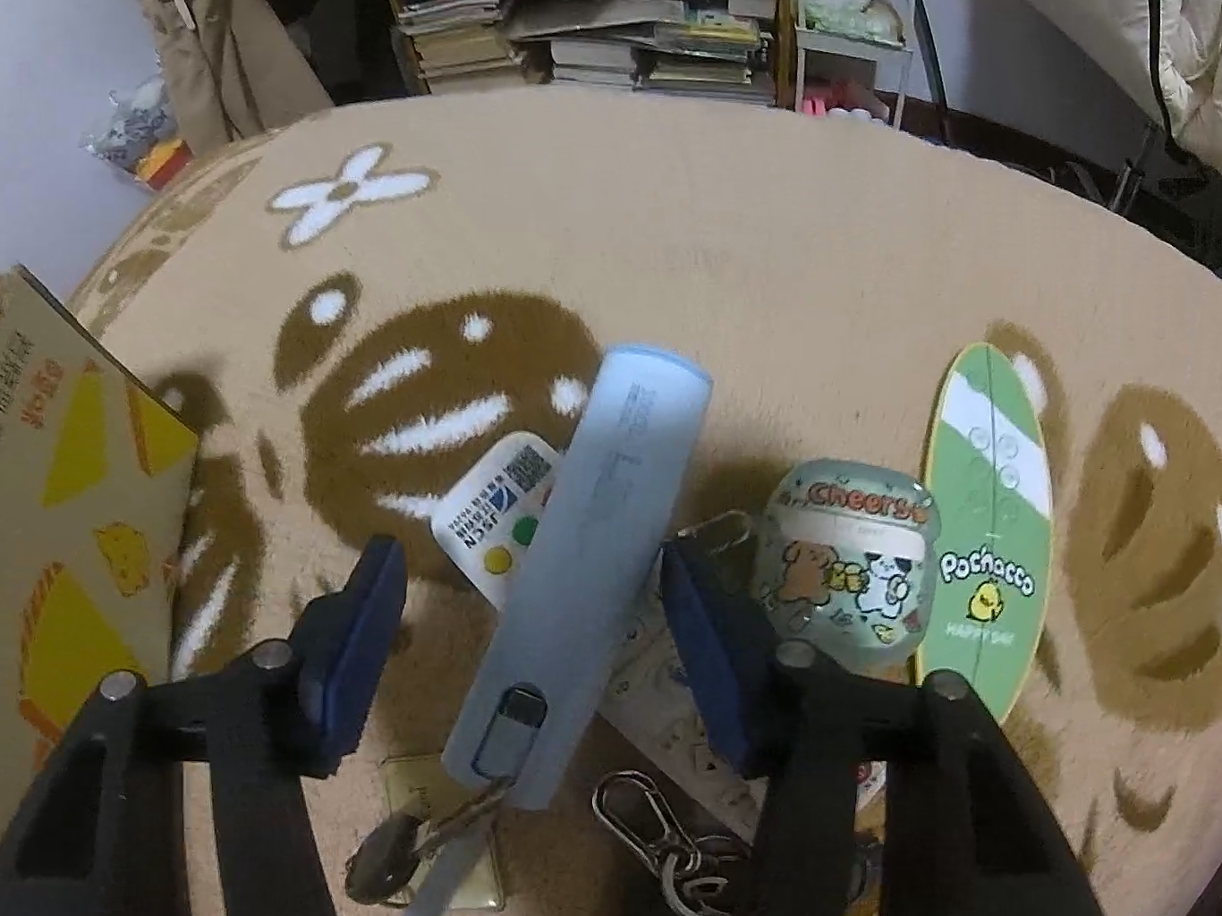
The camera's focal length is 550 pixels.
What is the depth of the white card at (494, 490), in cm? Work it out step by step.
Physical span ≈ 4.3 cm
Opposite edges: (459, 571), (521, 430)
Apparent span = sqrt((521 - 459)^2 + (571 - 430)^2) = 154 px
Depth = focal length * physical span / apparent span = 550 * 4.3 / 154 = 15.4 cm
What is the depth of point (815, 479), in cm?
13.4
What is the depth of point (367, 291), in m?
0.231
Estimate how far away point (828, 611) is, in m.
0.117
